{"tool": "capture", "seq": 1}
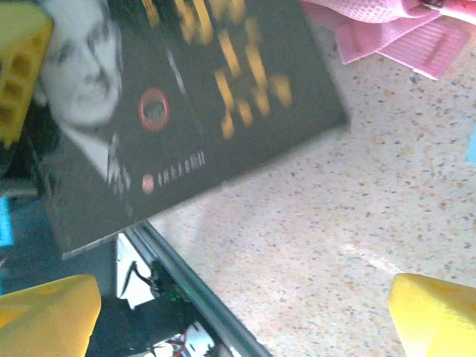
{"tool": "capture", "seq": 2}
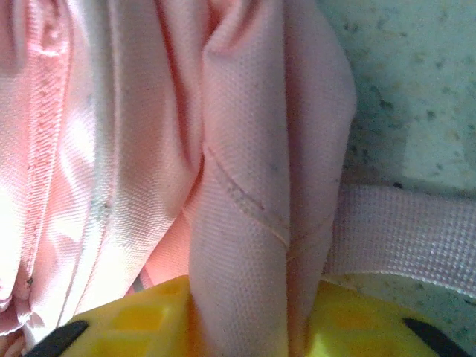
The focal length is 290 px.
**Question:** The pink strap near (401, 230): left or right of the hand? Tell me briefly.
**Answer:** I'm going with right.

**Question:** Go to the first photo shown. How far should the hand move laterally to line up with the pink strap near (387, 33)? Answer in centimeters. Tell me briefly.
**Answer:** Just about 9.3 centimetres to the right.

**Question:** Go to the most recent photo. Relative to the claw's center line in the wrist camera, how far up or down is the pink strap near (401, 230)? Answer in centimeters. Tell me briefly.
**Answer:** Shift 2.7 centimetres up to line up.

